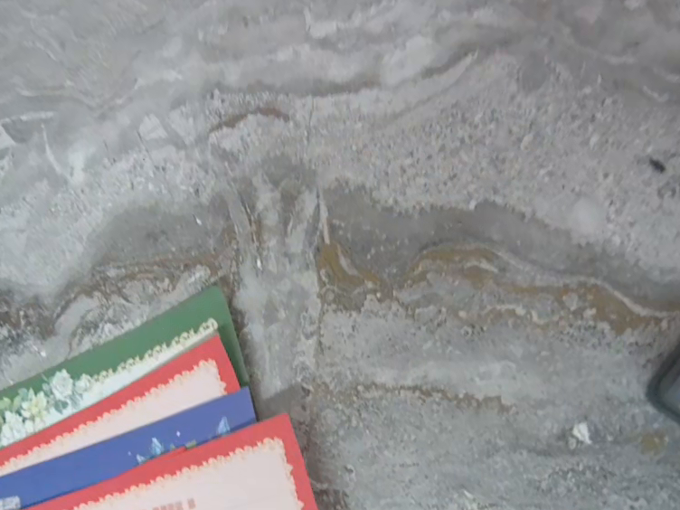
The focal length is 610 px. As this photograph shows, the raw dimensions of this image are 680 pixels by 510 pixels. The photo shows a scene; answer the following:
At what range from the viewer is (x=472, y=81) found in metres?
0.254

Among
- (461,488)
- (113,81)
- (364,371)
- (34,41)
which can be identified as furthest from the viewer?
(34,41)

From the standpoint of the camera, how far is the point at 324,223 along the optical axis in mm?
259

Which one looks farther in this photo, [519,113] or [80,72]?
[80,72]

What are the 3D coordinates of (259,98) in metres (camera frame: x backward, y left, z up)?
(-0.282, 0.038, 0.065)

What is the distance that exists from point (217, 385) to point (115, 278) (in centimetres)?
7.7

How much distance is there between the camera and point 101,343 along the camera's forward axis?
279mm

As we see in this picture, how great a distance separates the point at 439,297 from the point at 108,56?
20.8cm

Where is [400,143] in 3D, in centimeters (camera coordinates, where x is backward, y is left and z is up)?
(-25.7, -2.2, 4.1)

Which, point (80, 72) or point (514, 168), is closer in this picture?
point (514, 168)

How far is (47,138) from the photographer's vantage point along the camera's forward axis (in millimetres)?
316

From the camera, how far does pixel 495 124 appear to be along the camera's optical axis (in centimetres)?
24.7

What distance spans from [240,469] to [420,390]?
79 millimetres

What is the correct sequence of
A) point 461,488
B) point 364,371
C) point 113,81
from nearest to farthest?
point 461,488, point 364,371, point 113,81

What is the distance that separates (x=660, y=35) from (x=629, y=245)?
0.071 metres

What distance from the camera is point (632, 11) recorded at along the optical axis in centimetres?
24.2

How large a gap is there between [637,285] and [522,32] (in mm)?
100

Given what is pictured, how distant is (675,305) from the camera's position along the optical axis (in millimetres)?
215

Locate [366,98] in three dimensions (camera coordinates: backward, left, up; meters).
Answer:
(-0.266, -0.009, 0.060)

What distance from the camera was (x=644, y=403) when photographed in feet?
0.691

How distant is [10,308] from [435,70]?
234 millimetres

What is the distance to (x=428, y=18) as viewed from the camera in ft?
0.871

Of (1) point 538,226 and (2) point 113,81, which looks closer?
(1) point 538,226
